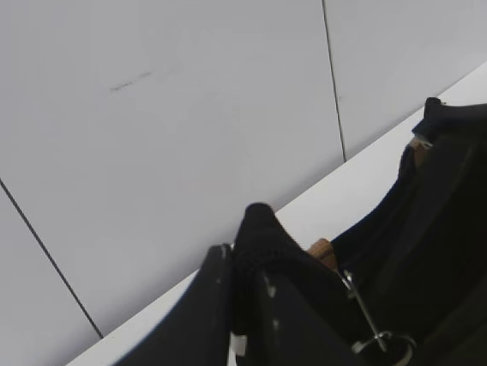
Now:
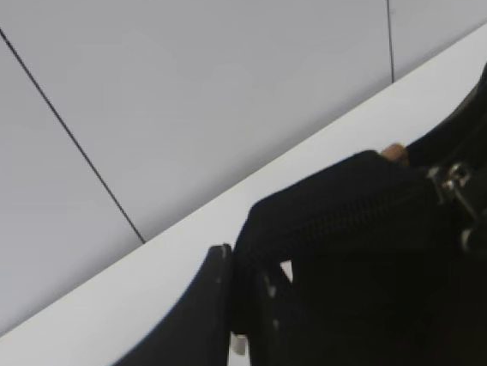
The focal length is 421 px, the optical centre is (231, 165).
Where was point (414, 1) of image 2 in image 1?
[357, 89]
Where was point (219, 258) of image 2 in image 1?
on the gripper
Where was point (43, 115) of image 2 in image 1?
[1, 206]
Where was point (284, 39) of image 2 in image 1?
[241, 124]
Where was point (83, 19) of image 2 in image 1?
[47, 112]
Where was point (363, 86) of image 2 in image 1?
[318, 165]
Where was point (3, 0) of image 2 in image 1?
out of view
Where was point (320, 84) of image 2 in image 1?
[277, 165]
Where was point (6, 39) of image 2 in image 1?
out of view
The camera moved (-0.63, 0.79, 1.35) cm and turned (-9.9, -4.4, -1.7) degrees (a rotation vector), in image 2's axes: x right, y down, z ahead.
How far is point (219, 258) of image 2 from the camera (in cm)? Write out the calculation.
Match in image 1: it moves with the camera, so can't triangulate
Depth by eye ≈ 10.8 cm
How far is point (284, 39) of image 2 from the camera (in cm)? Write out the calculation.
Match in image 1: (241, 124)
Lens distortion: small
Without the rotation = (241, 124) rotated by (9.9, 4.4, 1.7) degrees = (277, 49)
Parallax in y = 49 − 39 = 10 px
Pixels from centre = 49 − 165 = -116 px
Depth = (focal length × move down − pixels from centre × move ahead) ÷ parallax = (421 × 0.79 − (-116) × 1.35) ÷ 10 = (332.59 − (-156.6)) ÷ 10 = 489.19 ÷ 10 = 48.9 cm
